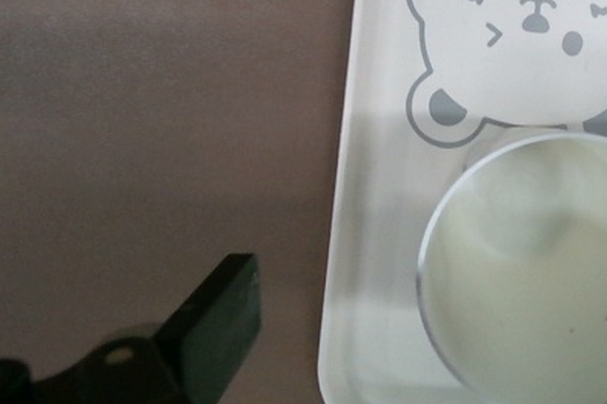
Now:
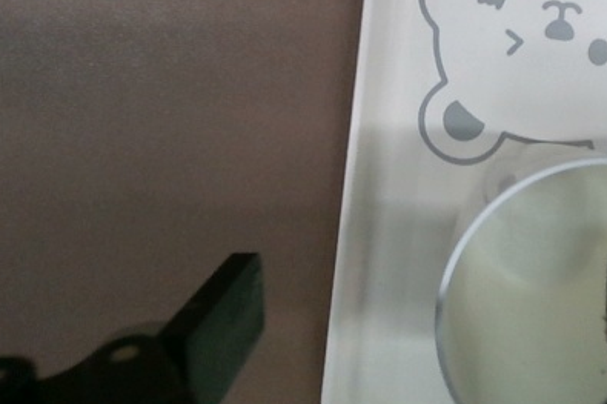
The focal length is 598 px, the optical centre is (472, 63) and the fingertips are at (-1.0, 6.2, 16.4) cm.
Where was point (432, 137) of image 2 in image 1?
[419, 123]
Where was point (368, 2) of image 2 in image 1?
out of view
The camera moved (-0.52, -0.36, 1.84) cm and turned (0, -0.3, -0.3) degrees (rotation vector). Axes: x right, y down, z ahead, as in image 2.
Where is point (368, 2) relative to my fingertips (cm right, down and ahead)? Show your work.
Same point in image 1: out of view, so can't triangulate
Estimated depth: about 20.1 cm
Right of the camera = (x - centre x) * depth / focal length = (368 - 472) * 20.1 / 598 = -3.5 cm
Down from the camera = (y - centre y) * depth / focal length = (2 - 63) * 20.1 / 598 = -2.1 cm
Offset = (right, down, depth) - fingertips = (-3.5, -2.1, 20.1) - (-1.0, 6.2, 16.4) = (-2.5, -8.3, 3.7) cm
Between the fingers? no
